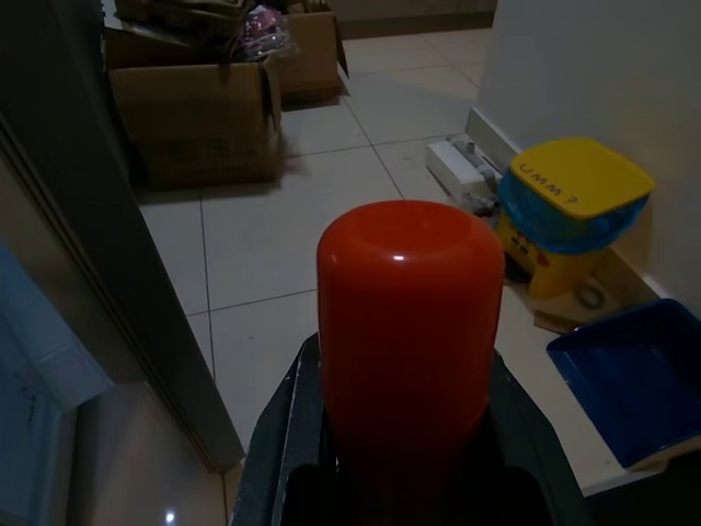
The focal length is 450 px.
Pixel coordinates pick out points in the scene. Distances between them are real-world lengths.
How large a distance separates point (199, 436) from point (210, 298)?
438 millimetres

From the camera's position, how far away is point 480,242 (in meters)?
0.065

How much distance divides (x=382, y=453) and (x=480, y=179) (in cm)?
117.6

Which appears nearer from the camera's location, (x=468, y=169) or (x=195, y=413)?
(x=195, y=413)

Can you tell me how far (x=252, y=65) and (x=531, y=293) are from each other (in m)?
0.832

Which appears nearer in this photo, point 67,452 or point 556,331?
point 67,452

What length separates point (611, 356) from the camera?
0.892m

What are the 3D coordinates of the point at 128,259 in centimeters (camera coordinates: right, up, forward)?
(-17.9, -0.1, 35.8)

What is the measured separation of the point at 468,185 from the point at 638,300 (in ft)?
1.538

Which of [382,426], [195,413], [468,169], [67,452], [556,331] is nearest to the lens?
[382,426]

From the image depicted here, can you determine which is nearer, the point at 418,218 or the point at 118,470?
the point at 418,218

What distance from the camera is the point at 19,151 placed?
263 millimetres

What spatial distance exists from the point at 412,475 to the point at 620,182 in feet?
3.131

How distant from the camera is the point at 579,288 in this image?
1.020 m

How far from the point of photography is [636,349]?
2.961 ft

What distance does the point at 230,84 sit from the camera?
3.466 feet

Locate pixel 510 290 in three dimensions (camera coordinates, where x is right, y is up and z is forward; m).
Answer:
(0.367, -0.075, 1.024)

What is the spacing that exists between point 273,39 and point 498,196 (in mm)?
669

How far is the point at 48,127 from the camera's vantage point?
26.6 cm

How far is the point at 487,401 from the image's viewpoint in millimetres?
70

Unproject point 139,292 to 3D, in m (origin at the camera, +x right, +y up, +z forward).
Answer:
(-0.182, -0.029, 0.385)

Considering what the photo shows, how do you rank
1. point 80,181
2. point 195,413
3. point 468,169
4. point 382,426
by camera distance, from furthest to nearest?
1. point 468,169
2. point 195,413
3. point 80,181
4. point 382,426

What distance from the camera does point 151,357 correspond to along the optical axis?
436mm
